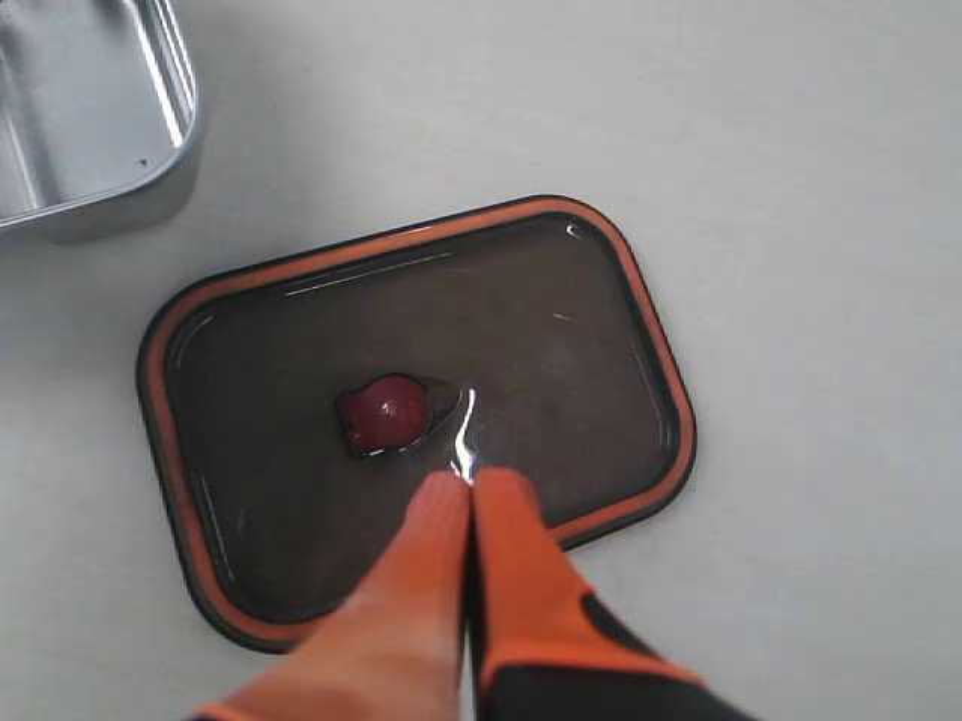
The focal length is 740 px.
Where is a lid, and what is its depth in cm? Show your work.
Position in the image: (492, 337)
Edges: (164, 492), (656, 318)
Size in the image = √((656 - 164)² + (492 - 318)²) = 522 px
Real size ≈ 22.2 cm
Distance from the camera = focal length × real size / size in the image = 740 × 22.2 / 522 = 31.5 cm
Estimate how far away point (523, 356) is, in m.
0.335
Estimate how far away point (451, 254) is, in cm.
33.9
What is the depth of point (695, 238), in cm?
36.9
